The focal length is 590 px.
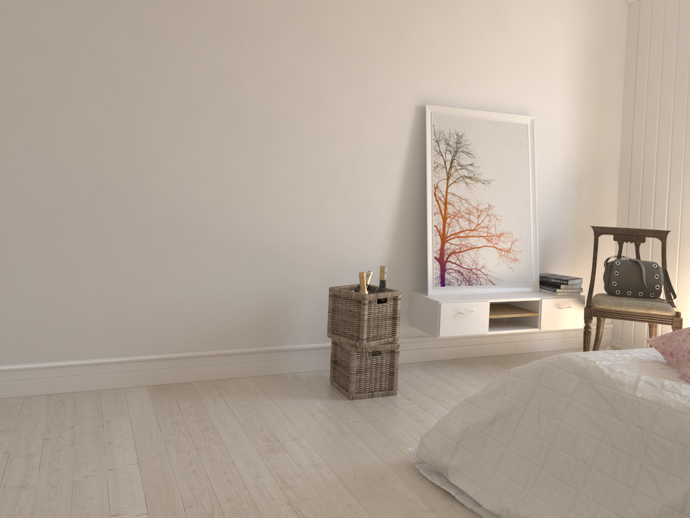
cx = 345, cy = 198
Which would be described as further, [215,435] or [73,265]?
[73,265]

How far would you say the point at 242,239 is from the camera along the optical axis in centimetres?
326

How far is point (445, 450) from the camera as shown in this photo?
2176mm

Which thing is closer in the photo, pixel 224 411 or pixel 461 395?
pixel 224 411

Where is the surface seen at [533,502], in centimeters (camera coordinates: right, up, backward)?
(59, -94, -185)

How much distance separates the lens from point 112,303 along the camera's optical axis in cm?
301

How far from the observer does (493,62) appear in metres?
3.89

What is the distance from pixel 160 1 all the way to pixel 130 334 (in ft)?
5.62

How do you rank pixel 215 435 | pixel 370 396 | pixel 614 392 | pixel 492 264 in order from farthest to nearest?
1. pixel 492 264
2. pixel 370 396
3. pixel 215 435
4. pixel 614 392

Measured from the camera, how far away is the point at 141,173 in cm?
304

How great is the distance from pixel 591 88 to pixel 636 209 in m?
0.92

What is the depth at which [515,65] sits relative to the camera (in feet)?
13.0

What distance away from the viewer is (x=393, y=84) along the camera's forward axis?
11.8 ft

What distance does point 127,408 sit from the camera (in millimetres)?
2761

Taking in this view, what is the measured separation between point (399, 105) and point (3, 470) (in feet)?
8.70

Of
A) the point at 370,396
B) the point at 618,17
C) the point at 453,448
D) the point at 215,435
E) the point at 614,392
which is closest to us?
the point at 614,392

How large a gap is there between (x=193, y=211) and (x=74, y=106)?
0.77 meters

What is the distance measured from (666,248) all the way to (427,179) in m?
1.77

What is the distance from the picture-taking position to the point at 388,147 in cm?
361

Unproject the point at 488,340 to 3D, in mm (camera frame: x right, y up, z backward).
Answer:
(955, -941, -3947)

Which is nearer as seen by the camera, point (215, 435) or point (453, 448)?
point (453, 448)

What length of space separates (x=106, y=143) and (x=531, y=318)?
8.88 ft

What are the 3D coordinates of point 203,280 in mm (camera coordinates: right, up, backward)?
(-757, -435, -3188)
